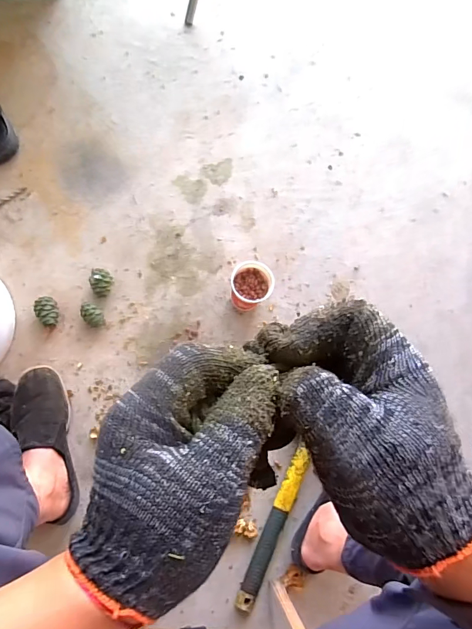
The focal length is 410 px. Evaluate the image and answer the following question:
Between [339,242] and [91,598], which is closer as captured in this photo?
[91,598]

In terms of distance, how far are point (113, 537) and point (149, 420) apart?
0.05m

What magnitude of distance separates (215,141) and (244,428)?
78.6 cm

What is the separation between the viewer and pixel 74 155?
0.81 meters

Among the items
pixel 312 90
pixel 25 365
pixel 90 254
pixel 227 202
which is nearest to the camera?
pixel 25 365

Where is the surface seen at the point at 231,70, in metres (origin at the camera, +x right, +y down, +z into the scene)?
(-0.017, -0.492, 0.926)

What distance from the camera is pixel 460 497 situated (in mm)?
180

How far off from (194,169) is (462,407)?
0.68 meters

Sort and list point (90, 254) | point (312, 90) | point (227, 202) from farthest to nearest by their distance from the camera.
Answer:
point (312, 90), point (227, 202), point (90, 254)

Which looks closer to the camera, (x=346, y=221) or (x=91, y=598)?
(x=91, y=598)

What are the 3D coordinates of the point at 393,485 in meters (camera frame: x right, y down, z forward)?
(0.068, 0.076, 0.175)

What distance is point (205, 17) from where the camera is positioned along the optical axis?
37.49 inches

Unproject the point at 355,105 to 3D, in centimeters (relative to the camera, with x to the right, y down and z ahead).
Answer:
(23.6, -41.5, 93.2)

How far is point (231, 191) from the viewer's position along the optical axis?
0.84 meters

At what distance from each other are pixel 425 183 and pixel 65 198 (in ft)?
2.32

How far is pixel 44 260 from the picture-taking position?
739 millimetres

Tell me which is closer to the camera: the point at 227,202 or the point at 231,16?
the point at 227,202

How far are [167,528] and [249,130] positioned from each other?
0.86 metres

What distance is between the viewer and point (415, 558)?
176 millimetres

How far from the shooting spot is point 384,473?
0.17 m

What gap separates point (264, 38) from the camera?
96.3 centimetres

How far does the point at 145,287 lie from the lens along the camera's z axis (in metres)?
0.77

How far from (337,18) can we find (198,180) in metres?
0.49
